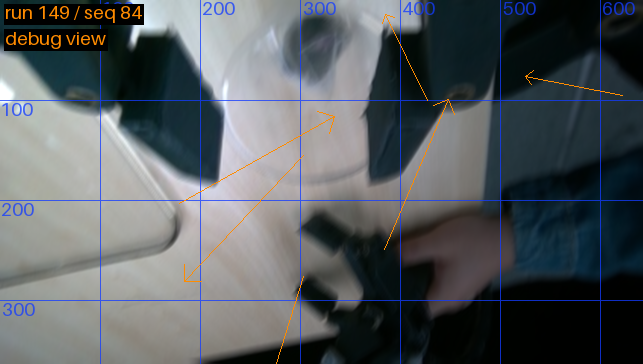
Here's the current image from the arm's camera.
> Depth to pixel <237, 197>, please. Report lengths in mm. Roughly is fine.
269mm
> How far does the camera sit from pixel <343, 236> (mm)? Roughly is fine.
256mm
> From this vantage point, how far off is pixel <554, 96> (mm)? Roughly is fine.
1007mm
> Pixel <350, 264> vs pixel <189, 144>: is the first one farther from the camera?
yes
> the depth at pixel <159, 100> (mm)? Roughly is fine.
72mm
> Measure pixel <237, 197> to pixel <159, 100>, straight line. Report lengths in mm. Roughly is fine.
201mm
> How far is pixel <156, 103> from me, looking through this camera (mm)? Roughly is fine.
72mm
